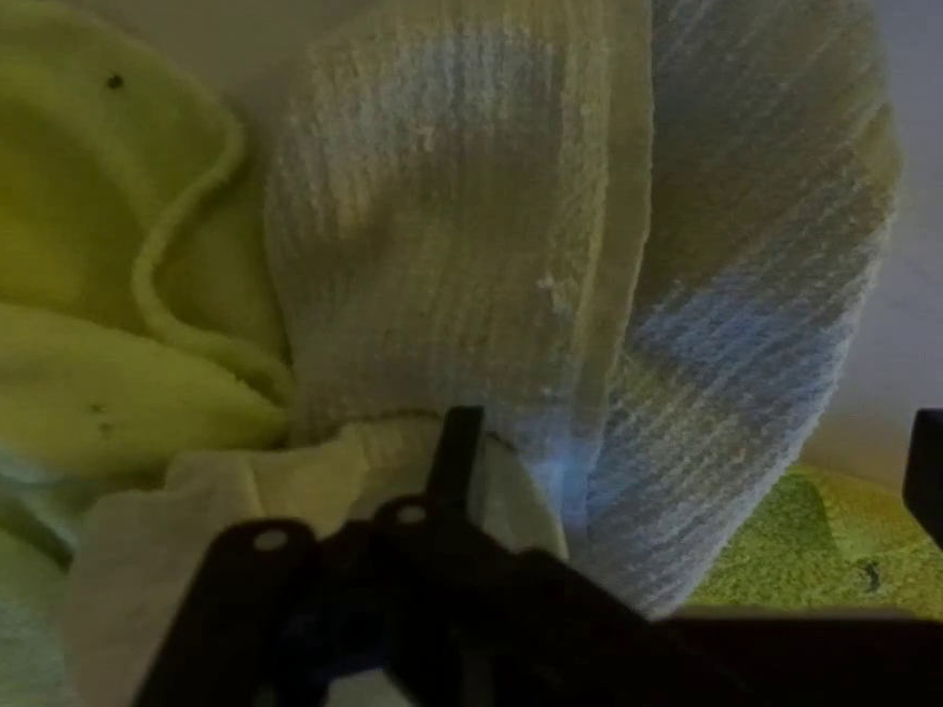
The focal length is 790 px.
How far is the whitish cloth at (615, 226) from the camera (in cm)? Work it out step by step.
Actual size ≈ 13.7 cm
Edge pixels: (290, 112), (856, 311)
Size in the image = √((856 - 290)² + (311 - 112)²) = 600 px
Depth = focal length · actual size / size in the image = 790 · 13.7 / 600 = 18.0 cm
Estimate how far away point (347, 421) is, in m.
0.180
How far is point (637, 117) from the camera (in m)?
0.172
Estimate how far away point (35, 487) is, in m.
0.199
